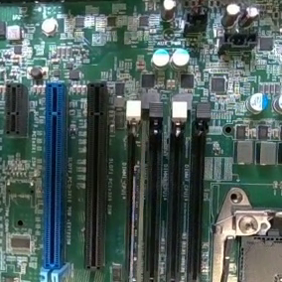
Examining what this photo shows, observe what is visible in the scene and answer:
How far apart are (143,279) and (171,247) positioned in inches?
0.84

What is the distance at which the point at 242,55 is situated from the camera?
0.197 m

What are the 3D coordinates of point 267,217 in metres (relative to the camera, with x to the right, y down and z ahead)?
(0.060, 0.037, 0.190)

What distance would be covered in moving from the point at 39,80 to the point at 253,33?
105 mm

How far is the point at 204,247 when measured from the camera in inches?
7.56

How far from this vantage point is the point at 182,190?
0.192 metres

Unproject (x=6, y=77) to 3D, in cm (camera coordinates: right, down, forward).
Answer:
(-6.9, -3.2, 19.9)

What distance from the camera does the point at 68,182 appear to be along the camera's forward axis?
19.6 centimetres

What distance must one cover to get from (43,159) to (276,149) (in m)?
0.114

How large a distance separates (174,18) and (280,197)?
0.101m

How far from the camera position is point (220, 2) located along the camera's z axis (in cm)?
19.8

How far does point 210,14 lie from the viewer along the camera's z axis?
19.8cm

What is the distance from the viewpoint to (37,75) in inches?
7.74

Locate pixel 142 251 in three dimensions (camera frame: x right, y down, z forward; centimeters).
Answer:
(0.1, 5.5, 19.1)

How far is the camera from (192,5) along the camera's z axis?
198mm

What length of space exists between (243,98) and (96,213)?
9.0cm

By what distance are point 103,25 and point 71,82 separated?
0.033m

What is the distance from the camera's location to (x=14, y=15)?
0.200 meters
